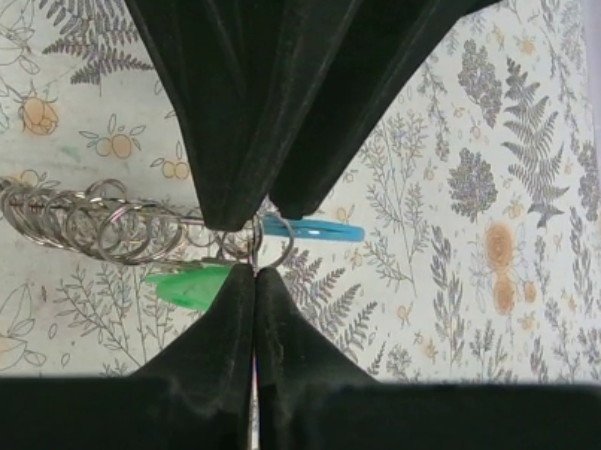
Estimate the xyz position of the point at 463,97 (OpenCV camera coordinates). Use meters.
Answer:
(0.131, -0.103, 0.478)

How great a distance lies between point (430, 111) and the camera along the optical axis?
452 mm

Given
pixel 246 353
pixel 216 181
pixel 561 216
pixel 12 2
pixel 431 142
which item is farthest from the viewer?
pixel 561 216

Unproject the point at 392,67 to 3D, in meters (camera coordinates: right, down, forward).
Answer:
(0.018, -0.032, 0.118)

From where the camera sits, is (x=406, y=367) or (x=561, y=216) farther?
(x=561, y=216)

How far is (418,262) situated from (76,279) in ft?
0.81

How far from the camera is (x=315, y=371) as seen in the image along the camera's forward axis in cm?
8.2

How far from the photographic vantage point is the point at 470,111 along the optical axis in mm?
483

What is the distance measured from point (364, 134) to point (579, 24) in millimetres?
572

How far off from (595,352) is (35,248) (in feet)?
1.74

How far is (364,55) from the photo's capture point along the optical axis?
4.74 inches

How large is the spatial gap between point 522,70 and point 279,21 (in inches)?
19.27

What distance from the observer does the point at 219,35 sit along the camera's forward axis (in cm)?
10.9

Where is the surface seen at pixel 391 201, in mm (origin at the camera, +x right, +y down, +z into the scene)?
(64, -17, 421)

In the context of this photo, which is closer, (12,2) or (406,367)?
(12,2)

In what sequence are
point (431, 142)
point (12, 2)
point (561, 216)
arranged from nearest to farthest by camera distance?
point (12, 2), point (431, 142), point (561, 216)

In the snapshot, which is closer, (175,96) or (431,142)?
(175,96)

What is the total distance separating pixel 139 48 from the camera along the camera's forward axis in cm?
30.7

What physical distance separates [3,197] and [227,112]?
0.19 metres

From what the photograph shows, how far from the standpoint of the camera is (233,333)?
9.7cm

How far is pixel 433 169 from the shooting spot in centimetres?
45.1

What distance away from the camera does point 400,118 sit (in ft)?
1.42

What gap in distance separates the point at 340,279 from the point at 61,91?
8.14 inches
